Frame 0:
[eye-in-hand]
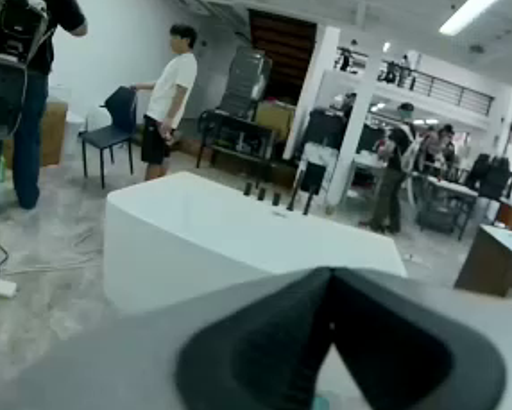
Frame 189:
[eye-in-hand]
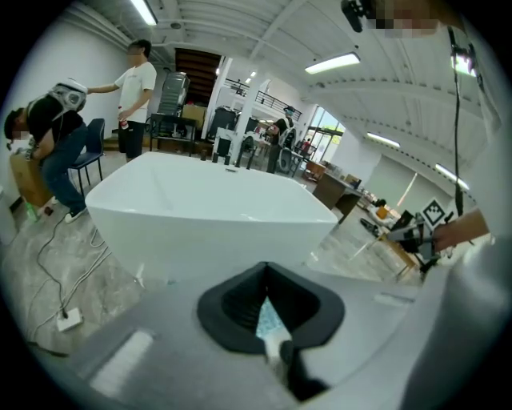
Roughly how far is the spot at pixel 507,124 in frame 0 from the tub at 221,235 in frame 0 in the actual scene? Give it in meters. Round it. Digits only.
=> 6.5
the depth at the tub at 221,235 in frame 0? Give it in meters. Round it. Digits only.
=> 1.3
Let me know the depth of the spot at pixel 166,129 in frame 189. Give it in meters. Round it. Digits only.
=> 2.4
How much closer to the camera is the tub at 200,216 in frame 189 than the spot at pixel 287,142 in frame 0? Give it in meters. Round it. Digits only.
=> 4.0
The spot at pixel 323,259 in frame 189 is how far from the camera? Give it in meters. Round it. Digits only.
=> 1.3
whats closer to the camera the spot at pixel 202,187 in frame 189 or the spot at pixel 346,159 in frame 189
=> spot at pixel 202,187 in frame 189
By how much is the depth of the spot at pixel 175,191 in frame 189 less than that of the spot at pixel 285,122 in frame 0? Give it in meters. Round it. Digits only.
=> 3.2
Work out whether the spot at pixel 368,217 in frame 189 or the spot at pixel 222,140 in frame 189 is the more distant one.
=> spot at pixel 368,217 in frame 189
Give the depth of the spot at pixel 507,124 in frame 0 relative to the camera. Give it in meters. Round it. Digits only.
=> 4.2
